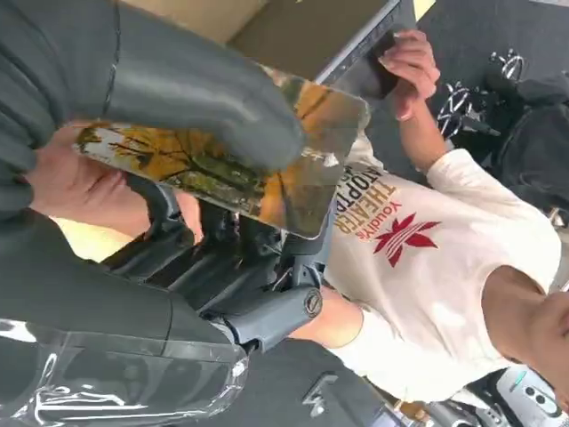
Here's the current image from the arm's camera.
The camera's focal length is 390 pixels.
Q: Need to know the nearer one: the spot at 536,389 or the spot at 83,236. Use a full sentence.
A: Between the spot at 83,236 and the spot at 536,389, the nearer to the camera turns out to be the spot at 83,236.
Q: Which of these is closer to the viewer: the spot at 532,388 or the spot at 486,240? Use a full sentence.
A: Between the spot at 532,388 and the spot at 486,240, the one closer to the camera is the spot at 486,240.
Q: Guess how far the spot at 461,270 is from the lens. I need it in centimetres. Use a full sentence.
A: The camera sees the spot at 461,270 at a depth of 61.5 cm.
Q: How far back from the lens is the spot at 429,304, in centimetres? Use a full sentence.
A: The camera is separated from the spot at 429,304 by 62.0 cm.
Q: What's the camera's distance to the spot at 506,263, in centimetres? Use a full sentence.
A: The camera is separated from the spot at 506,263 by 60.4 cm.
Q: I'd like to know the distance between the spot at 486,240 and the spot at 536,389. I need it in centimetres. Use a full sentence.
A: The Euclidean distance from the spot at 486,240 to the spot at 536,389 measures 114.5 cm.
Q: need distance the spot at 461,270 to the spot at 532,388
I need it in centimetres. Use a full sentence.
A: The direct distance between the spot at 461,270 and the spot at 532,388 works out to 115.4 cm.
